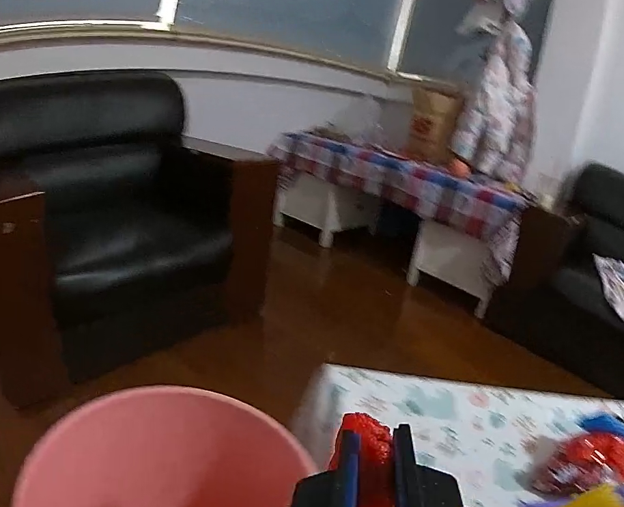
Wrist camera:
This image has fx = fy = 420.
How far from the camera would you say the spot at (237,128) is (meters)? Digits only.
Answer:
1.964
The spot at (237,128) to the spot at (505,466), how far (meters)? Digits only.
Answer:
1.905
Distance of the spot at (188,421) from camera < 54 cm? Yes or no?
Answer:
yes
